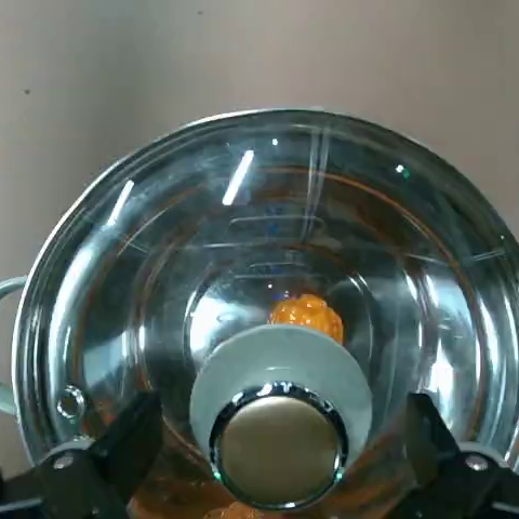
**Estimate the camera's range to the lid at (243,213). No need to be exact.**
0.22 m

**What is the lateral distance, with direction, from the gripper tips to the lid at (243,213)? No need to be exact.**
Left 0.03 m

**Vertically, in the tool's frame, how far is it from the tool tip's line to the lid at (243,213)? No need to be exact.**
Up 0.07 m

